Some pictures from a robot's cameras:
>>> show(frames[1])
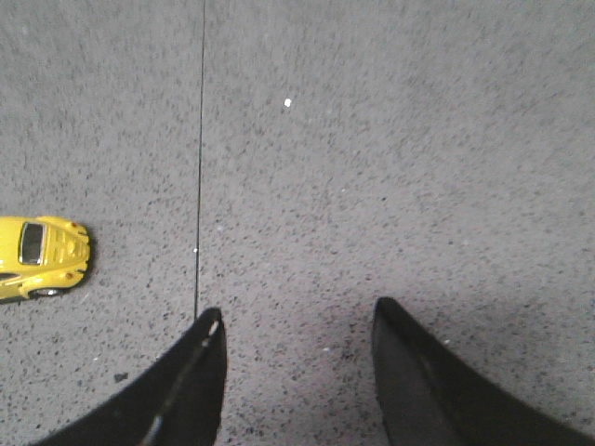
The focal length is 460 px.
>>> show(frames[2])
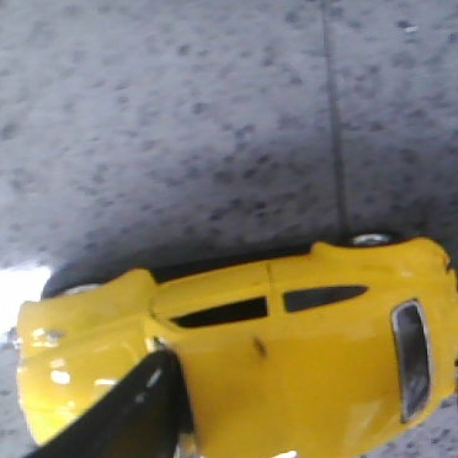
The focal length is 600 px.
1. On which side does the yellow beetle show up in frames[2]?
right
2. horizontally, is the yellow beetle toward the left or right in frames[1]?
left
